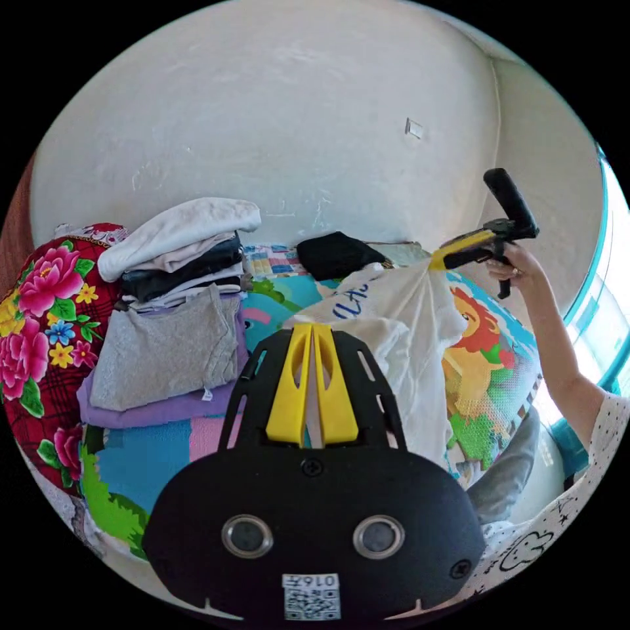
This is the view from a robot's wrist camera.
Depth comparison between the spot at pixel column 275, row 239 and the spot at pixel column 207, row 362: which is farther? the spot at pixel column 275, row 239
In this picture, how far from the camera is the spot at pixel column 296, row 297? approximately 535 mm
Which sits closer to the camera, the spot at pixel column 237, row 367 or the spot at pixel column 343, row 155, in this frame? the spot at pixel column 237, row 367
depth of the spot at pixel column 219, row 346 approximately 289 mm
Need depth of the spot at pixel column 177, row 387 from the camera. approximately 233 mm
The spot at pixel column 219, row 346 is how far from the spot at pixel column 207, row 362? approximately 35 mm
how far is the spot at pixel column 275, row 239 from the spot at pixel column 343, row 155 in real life approximately 503 mm
